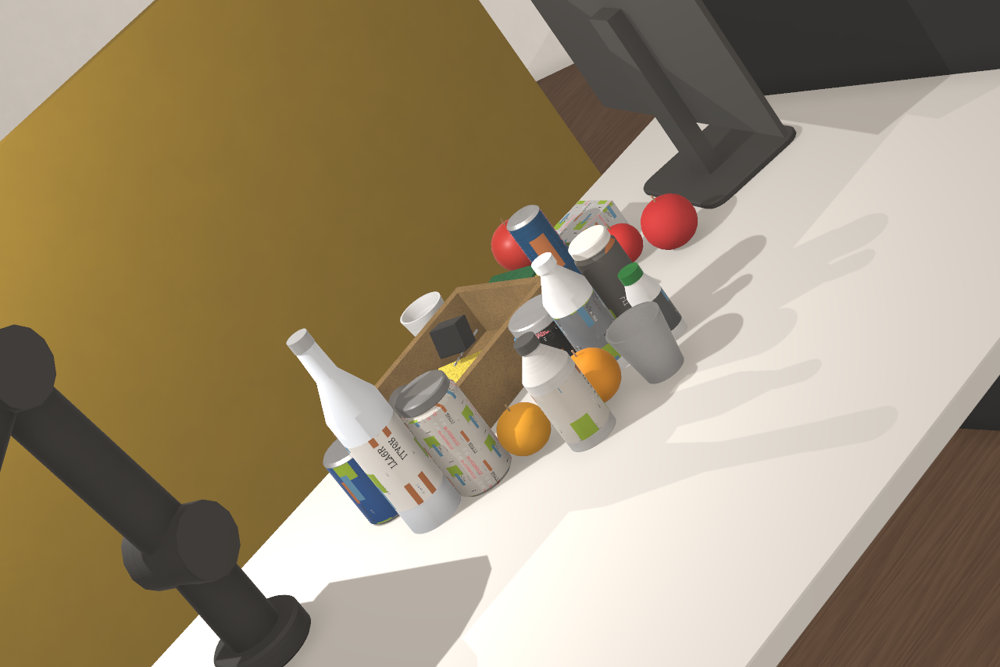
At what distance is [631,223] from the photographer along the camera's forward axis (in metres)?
3.27

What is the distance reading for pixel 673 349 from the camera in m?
2.84

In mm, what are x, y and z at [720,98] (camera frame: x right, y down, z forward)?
(292, -312, 3070)

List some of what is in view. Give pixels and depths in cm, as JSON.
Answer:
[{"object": "jar", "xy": [453, 433], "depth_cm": 284.9}]

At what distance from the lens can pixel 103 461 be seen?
2722mm

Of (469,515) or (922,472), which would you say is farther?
(469,515)

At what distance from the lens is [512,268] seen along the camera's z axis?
3335 millimetres

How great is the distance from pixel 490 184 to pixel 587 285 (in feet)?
2.78

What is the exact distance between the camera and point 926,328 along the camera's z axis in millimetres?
2582

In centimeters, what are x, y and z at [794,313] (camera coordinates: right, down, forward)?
(35.3, -2.4, 278.8)

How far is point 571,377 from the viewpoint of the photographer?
278.9cm

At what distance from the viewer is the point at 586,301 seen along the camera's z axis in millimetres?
2900

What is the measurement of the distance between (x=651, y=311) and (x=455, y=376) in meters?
0.37

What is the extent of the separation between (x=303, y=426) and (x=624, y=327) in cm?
81.3

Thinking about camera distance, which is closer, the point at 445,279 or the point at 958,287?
the point at 958,287

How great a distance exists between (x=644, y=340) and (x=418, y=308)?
572 millimetres

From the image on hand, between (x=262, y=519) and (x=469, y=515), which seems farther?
(x=262, y=519)

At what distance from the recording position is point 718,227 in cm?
309.9
